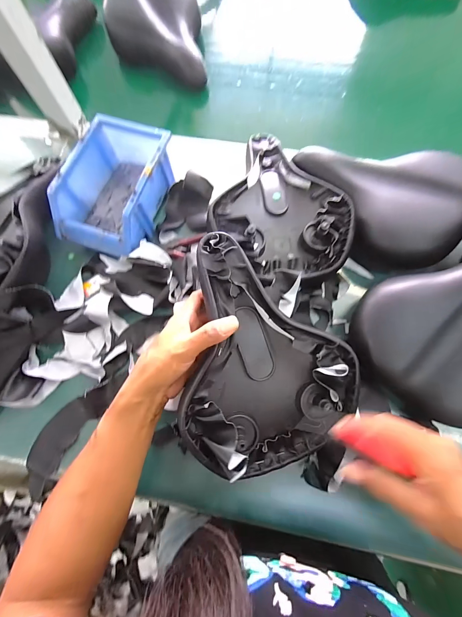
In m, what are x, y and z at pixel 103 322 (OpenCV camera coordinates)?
(-0.169, 0.018, 0.354)

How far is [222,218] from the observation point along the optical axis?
0.338m

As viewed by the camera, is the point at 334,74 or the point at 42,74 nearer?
the point at 42,74

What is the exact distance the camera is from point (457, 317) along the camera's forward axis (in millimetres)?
278

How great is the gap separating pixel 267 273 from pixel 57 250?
0.307 metres

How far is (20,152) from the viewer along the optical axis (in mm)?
562

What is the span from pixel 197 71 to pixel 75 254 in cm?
41.8

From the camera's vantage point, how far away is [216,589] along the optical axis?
16.5 centimetres

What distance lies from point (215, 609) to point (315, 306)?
0.299 meters

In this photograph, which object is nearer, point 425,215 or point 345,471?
point 345,471

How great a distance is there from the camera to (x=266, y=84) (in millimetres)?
526

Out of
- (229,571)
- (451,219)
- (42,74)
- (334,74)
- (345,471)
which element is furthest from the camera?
(334,74)

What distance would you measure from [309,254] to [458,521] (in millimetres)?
277

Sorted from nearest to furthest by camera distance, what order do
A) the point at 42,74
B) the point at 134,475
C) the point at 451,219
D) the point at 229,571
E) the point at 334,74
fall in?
the point at 229,571 → the point at 134,475 → the point at 451,219 → the point at 42,74 → the point at 334,74

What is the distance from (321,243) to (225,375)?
206 millimetres

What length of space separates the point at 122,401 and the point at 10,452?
0.863 ft

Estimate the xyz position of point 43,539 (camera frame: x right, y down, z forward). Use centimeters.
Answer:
(-16.2, 19.9, 23.0)

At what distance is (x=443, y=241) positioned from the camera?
336 millimetres

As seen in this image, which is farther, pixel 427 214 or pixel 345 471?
pixel 427 214

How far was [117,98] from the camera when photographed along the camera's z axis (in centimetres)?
65.0

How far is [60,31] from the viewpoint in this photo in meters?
0.522

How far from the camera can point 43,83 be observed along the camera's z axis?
1.285 ft

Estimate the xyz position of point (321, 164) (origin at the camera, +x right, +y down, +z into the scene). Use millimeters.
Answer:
(130, -208, 387)
